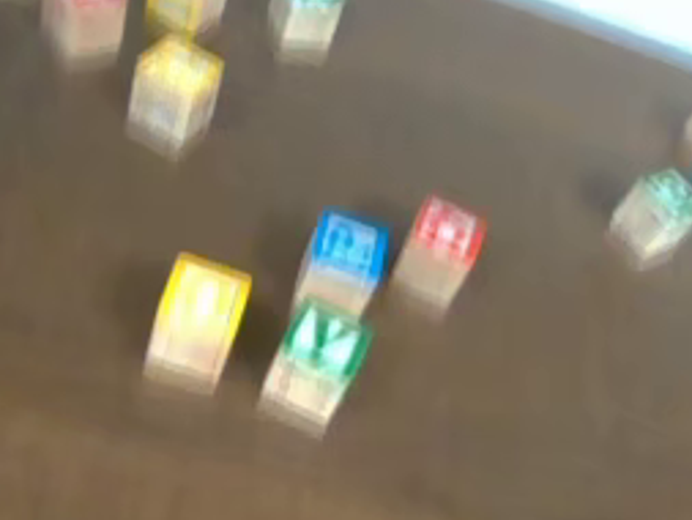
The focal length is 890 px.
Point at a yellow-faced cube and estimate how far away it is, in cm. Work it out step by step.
Pixel: (203, 296)
Edges: (177, 381), (216, 265)
Size in the image = √((216 - 177)² + (381 - 265)²) = 122 px
Physical size ≈ 4.9 cm
Depth = focal length × physical size / size in the image = 890 × 4.9 / 122 = 35.7 cm
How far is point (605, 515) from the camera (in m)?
0.37
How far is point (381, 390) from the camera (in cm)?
37.6
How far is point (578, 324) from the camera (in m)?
0.44
